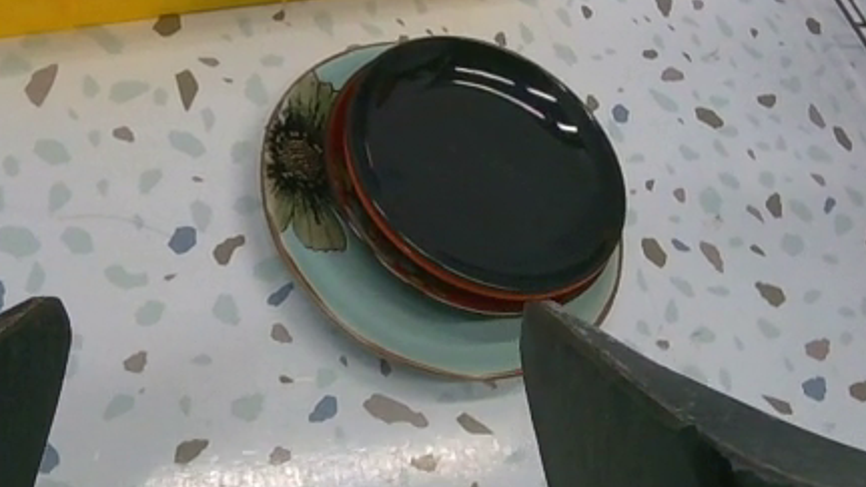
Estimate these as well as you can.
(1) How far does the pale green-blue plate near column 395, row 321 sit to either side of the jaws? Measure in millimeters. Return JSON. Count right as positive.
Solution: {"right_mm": 37}
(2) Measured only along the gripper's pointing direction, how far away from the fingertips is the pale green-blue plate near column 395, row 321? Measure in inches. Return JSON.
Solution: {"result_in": 4.5}
